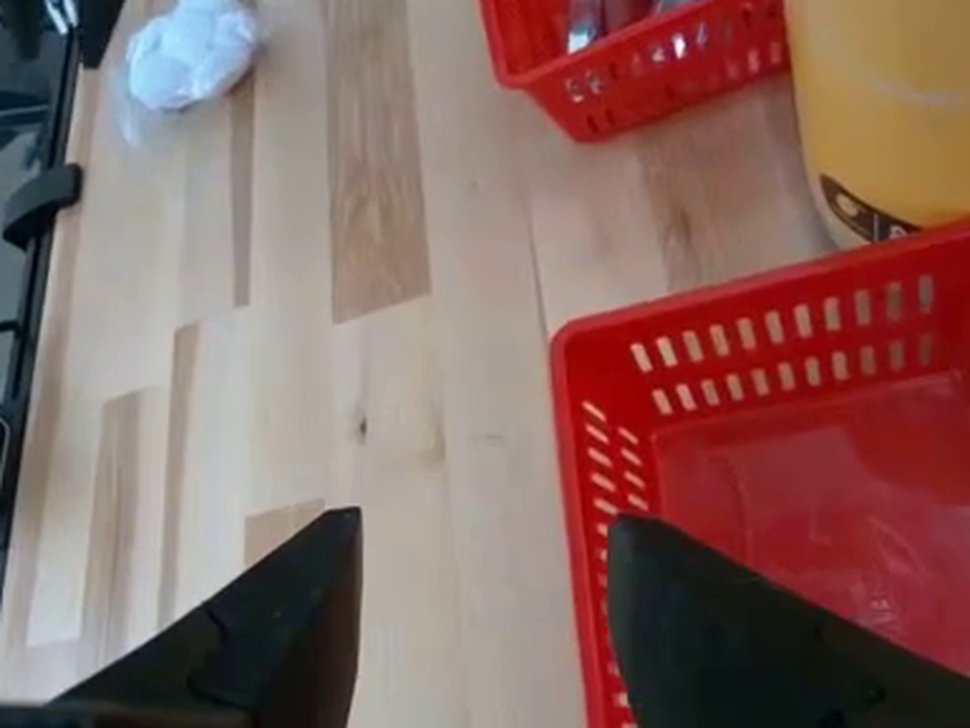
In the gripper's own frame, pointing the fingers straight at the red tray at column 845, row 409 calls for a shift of 11.6 centimeters to the right and 3.0 centimeters down.
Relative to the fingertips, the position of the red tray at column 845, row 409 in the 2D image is higher.
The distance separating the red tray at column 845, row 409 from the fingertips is 17.2 centimeters.
